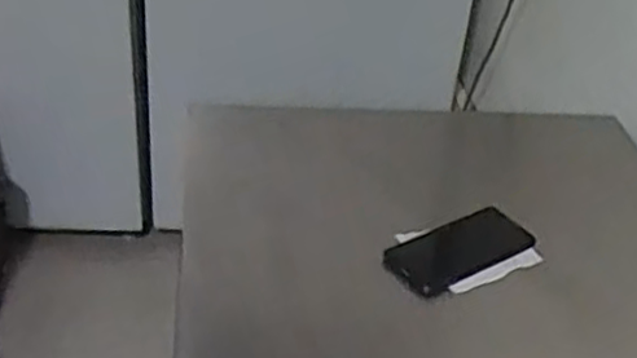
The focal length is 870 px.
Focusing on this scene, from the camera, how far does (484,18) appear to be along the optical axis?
66.95 inches

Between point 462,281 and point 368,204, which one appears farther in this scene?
point 368,204

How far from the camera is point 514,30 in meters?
1.684

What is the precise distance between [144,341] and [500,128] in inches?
40.03

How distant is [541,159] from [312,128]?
298 mm

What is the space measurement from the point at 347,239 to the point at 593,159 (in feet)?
1.076

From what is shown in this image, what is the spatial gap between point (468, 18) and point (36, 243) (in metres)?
1.169

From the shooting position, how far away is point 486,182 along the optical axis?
1.112 m

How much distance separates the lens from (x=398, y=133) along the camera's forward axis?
115.5 cm

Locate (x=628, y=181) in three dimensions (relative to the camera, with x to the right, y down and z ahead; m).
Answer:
(0.366, 0.004, 1.017)

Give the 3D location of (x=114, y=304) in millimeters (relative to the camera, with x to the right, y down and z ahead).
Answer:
(-445, 277, 1912)

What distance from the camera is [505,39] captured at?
5.607 ft

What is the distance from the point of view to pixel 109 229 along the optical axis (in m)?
2.204

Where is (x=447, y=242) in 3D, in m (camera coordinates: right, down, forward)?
(0.142, 0.070, 0.949)

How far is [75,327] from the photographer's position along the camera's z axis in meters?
1.848

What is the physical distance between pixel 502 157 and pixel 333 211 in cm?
23.2

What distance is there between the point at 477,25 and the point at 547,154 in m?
0.666

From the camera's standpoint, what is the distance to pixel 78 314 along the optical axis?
1.879 metres

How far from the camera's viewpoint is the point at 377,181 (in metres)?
1.146
